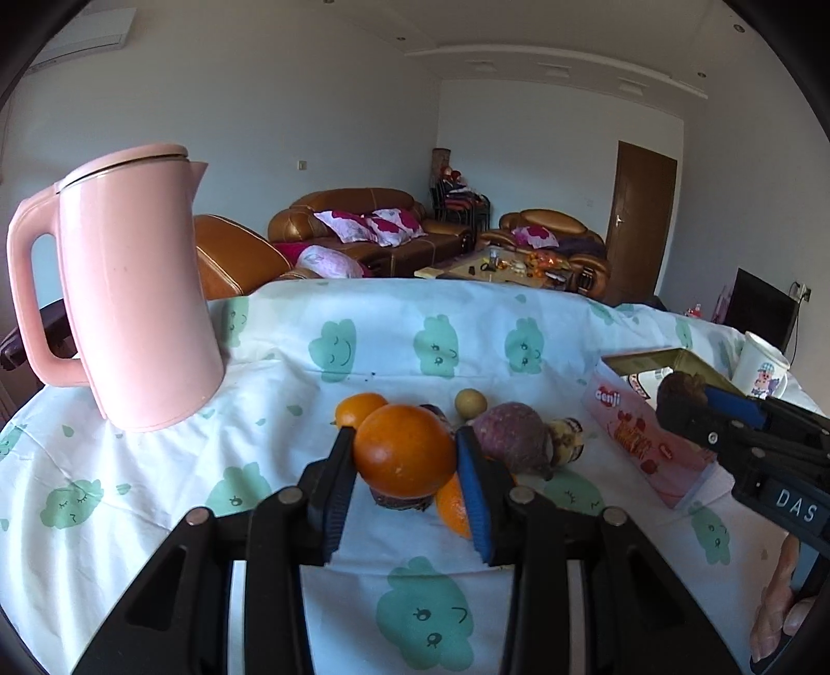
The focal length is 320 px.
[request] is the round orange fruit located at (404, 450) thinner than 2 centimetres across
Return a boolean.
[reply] False
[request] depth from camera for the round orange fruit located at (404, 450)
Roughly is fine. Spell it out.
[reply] Ten centimetres.
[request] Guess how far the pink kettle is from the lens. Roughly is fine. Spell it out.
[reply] Nineteen centimetres.
